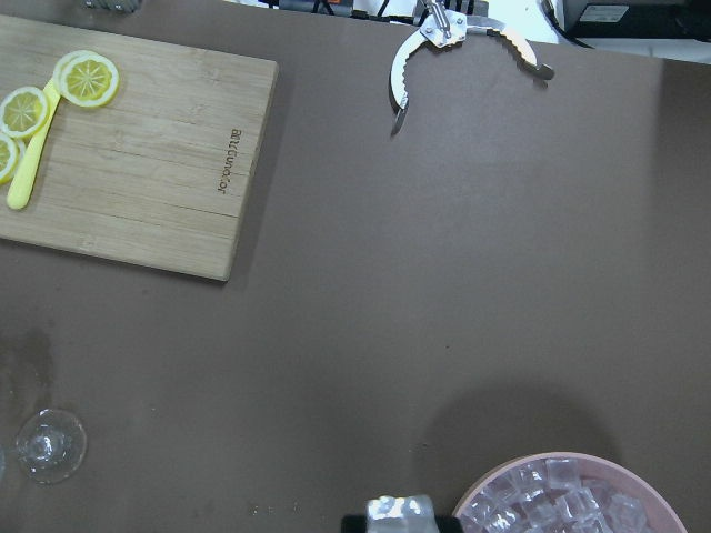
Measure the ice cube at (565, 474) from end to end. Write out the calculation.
Physical span ≈ 2.4 cm
Opposite edges: (548, 474), (579, 474)
Apparent span = 579 - 548 = 31 px
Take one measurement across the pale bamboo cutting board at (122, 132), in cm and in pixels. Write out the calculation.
Physical span ≈ 23.9 cm
Opposite edges: (100, 256), (139, 39)
Apparent span = √((139 - 100)² + (256 - 39)²) = 220 px
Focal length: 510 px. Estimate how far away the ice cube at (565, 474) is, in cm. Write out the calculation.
Distance = focal length × physical span / apparent span = 510 × 2.4 / 31 = 39.5 cm
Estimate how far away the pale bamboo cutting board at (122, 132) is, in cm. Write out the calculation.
Distance = focal length × physical span / apparent span = 510 × 23.9 / 220 = 55.4 cm
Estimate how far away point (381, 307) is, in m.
0.513
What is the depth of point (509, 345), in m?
0.504
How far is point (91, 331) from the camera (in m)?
0.513
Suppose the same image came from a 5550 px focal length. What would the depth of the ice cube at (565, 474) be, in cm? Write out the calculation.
Distance = focal length × physical span / apparent span = 5550 × 2.4 / 31 = 429.7 cm
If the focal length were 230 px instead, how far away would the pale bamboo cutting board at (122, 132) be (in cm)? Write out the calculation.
Distance = focal length × physical span / apparent span = 230 × 23.9 / 220 = 25.0 cm
